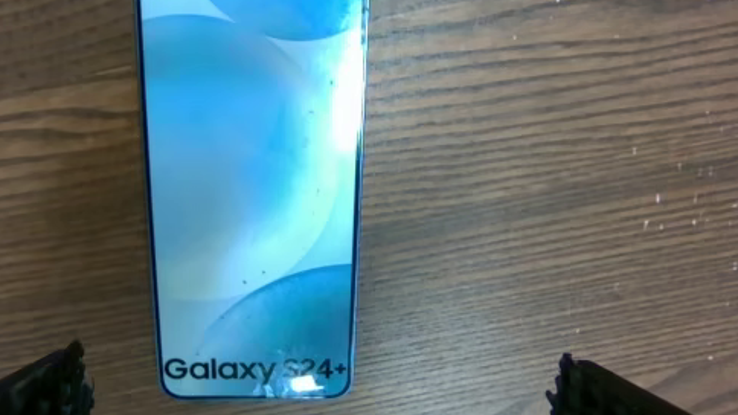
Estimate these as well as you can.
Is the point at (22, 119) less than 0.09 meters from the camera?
no
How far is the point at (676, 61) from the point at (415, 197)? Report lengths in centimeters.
10.9 centimeters
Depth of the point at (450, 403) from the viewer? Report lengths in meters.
0.218 meters
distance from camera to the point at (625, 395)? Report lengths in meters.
0.082 meters
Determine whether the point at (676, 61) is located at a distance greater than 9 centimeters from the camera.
yes
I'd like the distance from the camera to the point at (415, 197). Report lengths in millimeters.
193 millimeters
